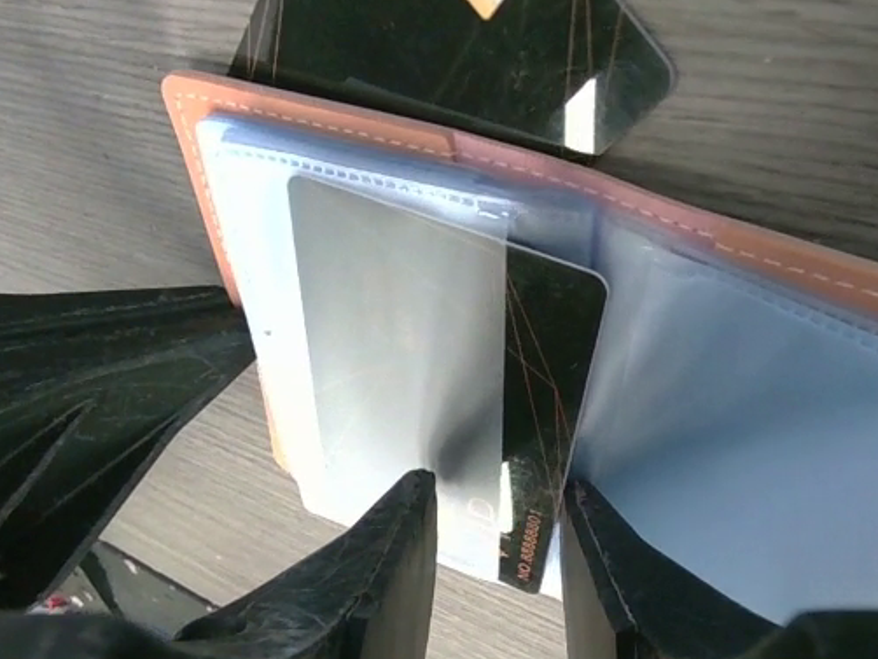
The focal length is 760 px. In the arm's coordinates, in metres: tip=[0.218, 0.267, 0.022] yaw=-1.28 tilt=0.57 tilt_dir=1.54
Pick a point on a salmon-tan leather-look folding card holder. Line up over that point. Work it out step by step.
Salmon-tan leather-look folding card holder: pixel (870, 439)
Going straight down, the gripper lands at: (496, 493)
Error right in the image: about 0.058 m
Error up in the image: about 0.040 m
Image right, in the arm's axes = (cos(yaw), sin(yaw)) = (cos(-1.28), sin(-1.28)) = (0.287, -0.958)
Image up, in the arm's axes = (-sin(yaw), cos(yaw)) = (0.958, 0.287)
Move = error right * image right + error up * image up = 0.058 * (0.287, -0.958) + 0.040 * (0.958, 0.287) = (0.055, -0.044) m
New position = tip + move = (0.218, 0.267) + (0.055, -0.044) = (0.273, 0.223) m
Length of the move = sqrt(0.055^2 + (-0.044)^2) = 0.070 m
Already lined up (within 0.02 m)? 0.070 >= 0.02, so no
